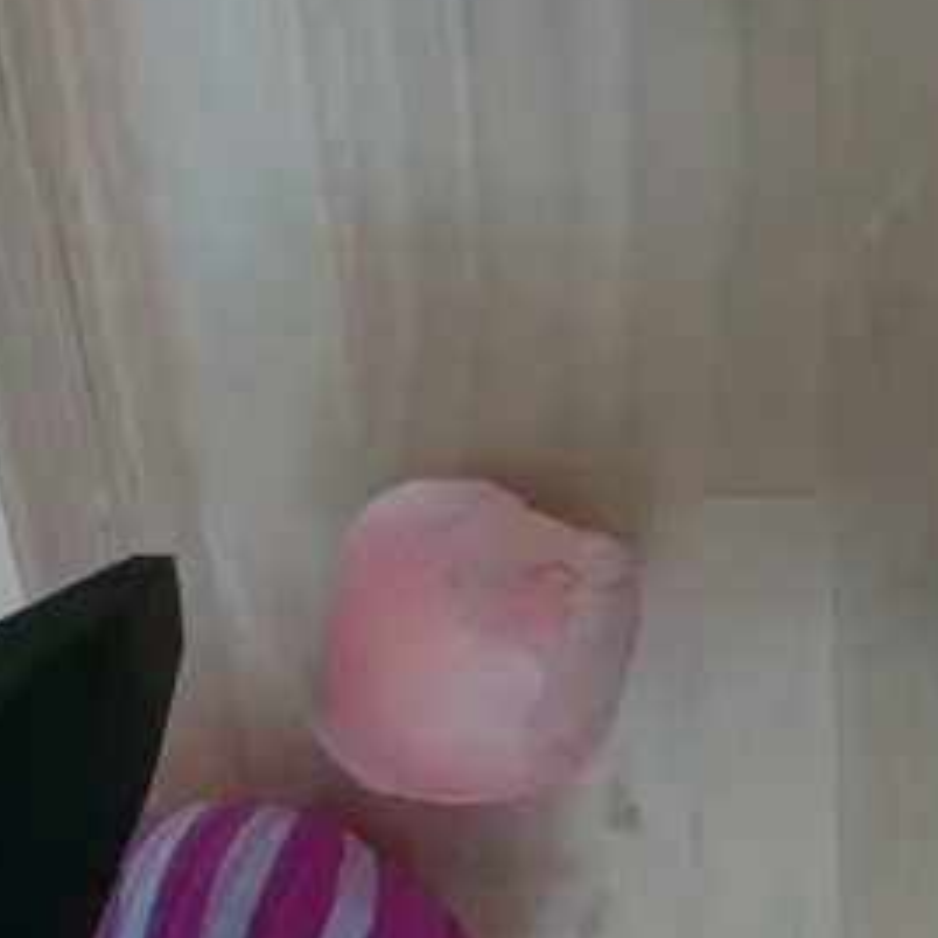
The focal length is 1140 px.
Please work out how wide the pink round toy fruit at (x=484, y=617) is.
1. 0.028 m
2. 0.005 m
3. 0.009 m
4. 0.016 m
1
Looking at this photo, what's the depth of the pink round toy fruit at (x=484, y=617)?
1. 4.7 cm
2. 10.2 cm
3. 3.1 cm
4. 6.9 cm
2
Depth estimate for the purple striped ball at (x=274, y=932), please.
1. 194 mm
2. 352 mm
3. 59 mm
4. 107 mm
4
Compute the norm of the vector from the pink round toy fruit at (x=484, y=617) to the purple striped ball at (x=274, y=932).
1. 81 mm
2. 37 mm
2
